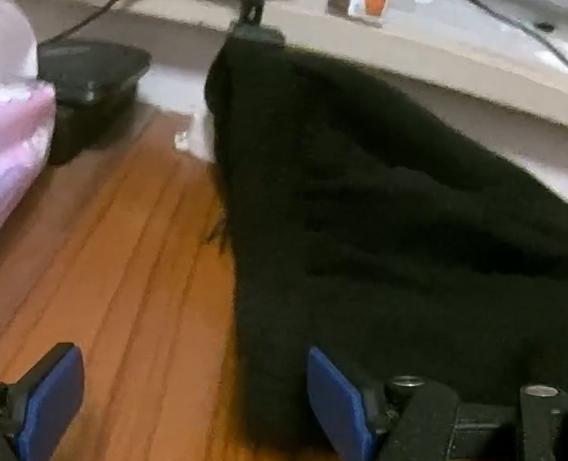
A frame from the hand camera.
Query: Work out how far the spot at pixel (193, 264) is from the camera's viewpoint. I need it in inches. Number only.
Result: 12
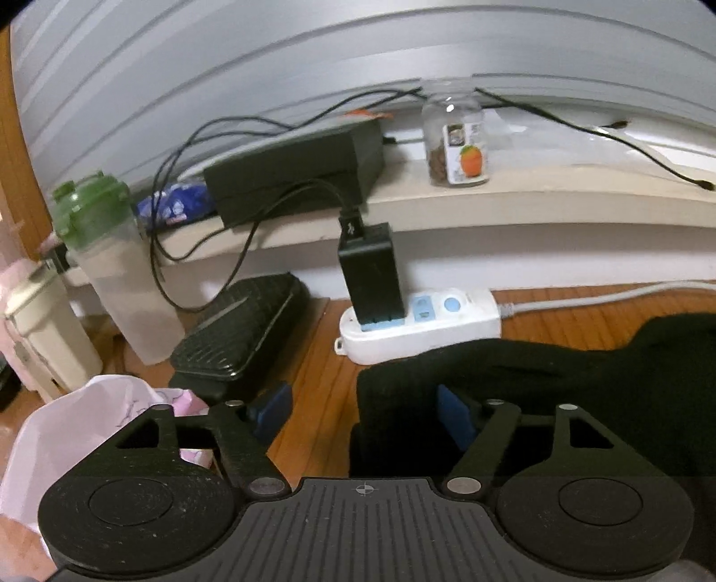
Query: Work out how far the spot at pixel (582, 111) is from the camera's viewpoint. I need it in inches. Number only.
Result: 10
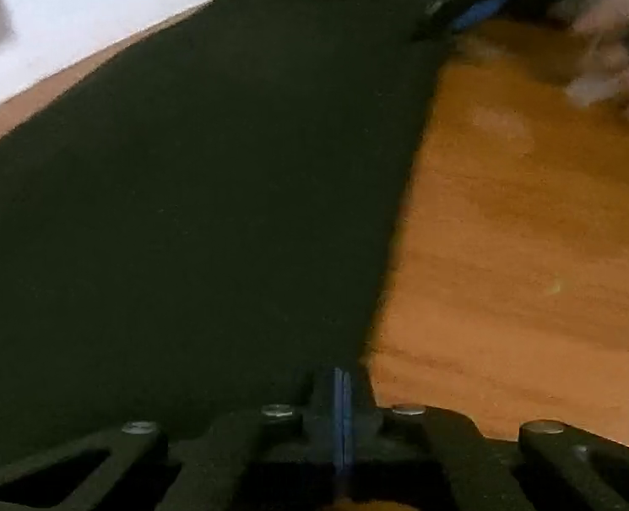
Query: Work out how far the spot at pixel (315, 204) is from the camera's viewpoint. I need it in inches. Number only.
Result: 10
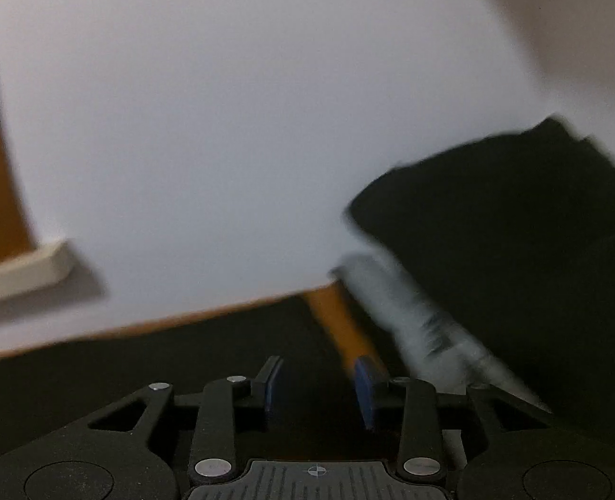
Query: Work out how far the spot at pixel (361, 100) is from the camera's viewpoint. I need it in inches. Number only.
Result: 13
